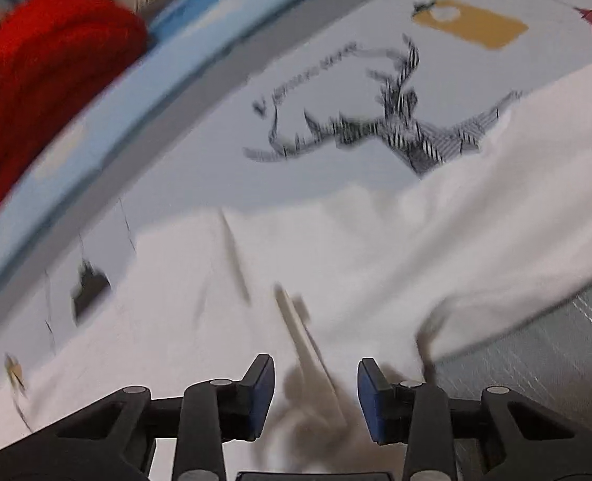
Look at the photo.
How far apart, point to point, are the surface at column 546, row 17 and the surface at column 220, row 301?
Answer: Around 0.382 meters.
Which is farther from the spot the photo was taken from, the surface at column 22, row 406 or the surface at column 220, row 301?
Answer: The surface at column 22, row 406 is farther.
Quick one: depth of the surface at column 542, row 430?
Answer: 0.066 meters.
